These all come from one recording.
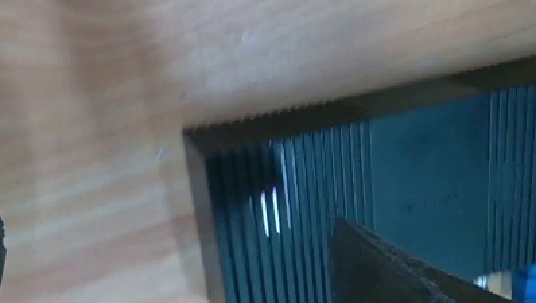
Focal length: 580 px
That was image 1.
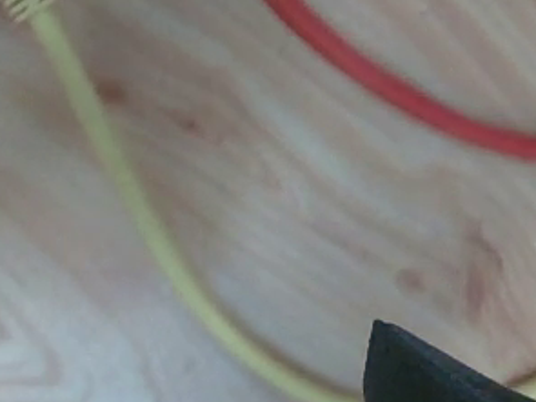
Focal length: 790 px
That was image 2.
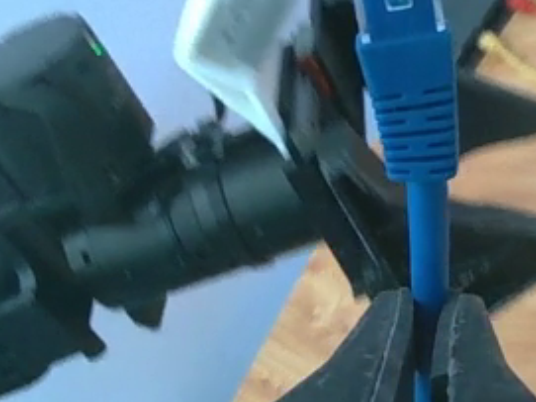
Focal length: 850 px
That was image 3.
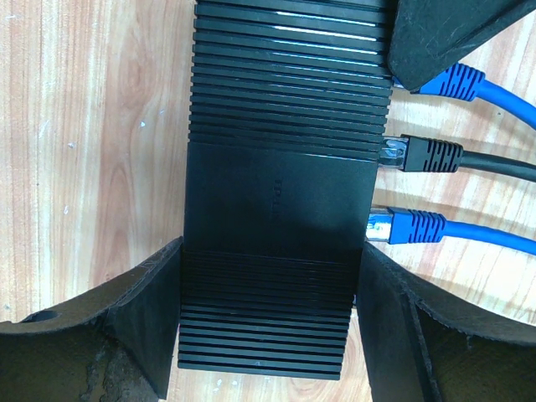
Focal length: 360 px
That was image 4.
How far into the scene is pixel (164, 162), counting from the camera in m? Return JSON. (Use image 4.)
{"answer_m": 0.148}
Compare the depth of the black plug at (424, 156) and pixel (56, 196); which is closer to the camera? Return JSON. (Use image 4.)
{"answer": "black plug at (424, 156)"}
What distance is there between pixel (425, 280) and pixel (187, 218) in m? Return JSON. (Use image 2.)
{"answer_m": 0.069}
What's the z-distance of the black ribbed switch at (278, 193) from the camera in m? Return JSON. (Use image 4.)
{"answer_m": 0.124}
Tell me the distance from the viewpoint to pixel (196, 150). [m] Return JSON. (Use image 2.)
{"answer_m": 0.193}
